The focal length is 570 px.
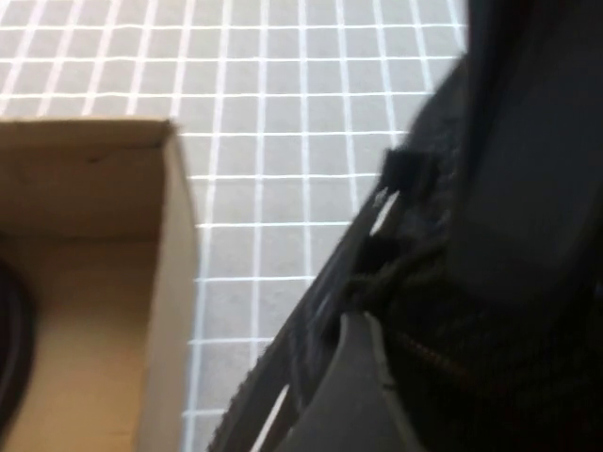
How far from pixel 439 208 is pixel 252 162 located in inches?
15.00

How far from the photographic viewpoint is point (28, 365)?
0.381 m

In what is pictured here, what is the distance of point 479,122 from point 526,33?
1.5 cm

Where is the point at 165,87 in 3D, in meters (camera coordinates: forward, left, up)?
(0.532, 0.123, 0.141)

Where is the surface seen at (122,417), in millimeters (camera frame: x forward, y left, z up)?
(368, 112, -115)

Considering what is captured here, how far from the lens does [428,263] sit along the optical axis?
113mm

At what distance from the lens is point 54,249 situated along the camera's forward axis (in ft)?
1.418

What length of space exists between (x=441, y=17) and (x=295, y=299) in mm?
352

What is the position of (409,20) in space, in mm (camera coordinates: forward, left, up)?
(583, -113, 221)

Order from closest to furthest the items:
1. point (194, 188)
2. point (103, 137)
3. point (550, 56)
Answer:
1. point (550, 56)
2. point (103, 137)
3. point (194, 188)

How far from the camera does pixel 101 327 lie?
40.1cm

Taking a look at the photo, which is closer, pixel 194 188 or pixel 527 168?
pixel 527 168

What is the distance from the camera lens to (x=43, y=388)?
37.7 centimetres

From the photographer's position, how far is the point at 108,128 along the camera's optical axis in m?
0.337

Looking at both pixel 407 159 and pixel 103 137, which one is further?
pixel 103 137

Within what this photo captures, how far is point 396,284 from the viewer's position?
0.386 feet

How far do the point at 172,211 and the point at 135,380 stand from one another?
0.427 ft

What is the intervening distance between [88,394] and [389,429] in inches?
13.90

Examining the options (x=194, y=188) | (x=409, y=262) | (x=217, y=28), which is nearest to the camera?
(x=409, y=262)

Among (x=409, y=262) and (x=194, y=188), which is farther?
(x=194, y=188)

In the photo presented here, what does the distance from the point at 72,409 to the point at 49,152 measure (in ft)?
0.538

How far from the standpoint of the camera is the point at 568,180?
8.9 cm

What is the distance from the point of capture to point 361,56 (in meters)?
0.557
